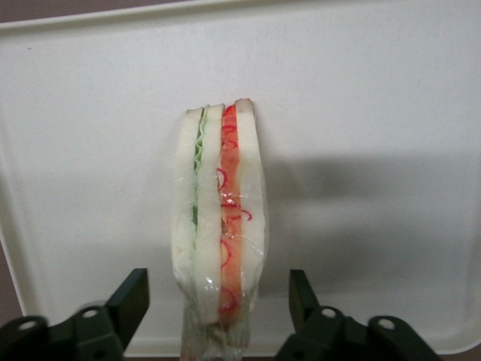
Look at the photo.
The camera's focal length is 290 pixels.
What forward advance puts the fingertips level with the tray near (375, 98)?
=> 1.9 in
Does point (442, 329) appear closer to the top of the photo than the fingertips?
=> no
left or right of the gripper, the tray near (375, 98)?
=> right
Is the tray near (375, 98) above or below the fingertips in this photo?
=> above
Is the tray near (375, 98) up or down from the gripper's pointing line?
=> up
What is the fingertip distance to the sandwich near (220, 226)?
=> 1.4 in
